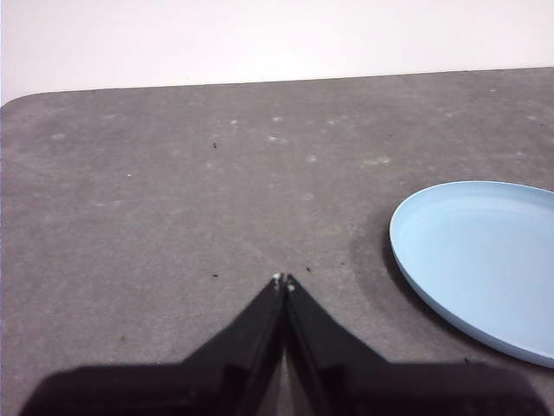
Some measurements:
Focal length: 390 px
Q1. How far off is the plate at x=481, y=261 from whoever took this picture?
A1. 31.7cm

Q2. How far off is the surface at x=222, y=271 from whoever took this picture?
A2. 31.2cm

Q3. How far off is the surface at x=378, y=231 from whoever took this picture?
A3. 35.8cm

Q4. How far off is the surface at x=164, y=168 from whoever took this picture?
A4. 45.9cm

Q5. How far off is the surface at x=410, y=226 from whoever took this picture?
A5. 34.1cm

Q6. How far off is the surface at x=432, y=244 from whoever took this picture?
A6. 33.4cm

